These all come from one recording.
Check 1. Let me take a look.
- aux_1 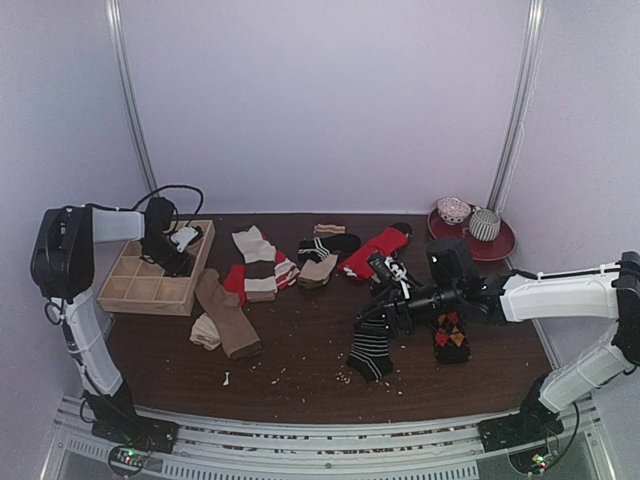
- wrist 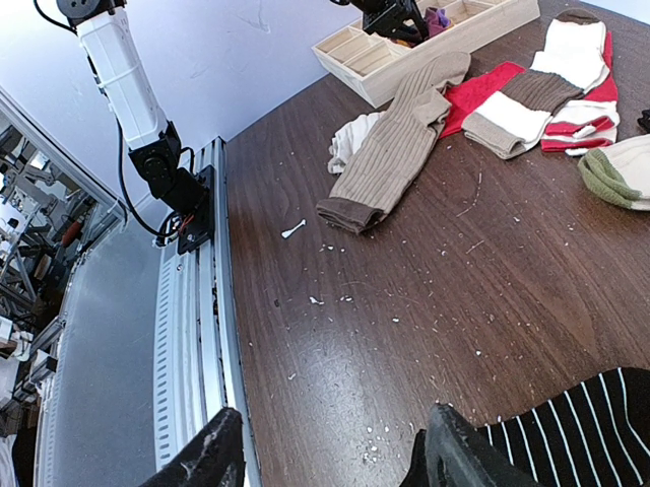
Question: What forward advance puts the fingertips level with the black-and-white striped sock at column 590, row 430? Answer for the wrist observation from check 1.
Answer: 25 mm

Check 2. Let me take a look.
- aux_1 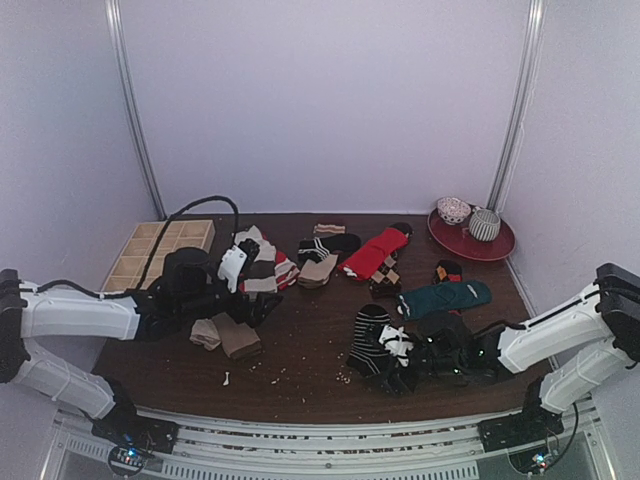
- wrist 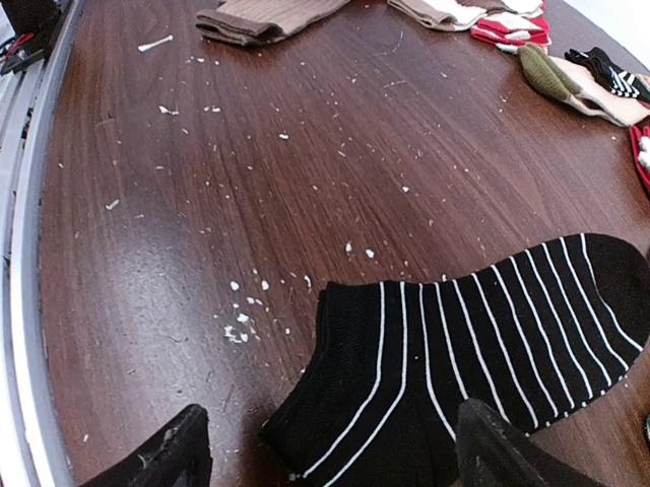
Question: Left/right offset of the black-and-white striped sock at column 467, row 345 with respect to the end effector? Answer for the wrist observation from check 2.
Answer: Right: 55 mm

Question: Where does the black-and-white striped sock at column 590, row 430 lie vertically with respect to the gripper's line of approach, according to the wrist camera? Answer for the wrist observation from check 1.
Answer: Down: 76 mm

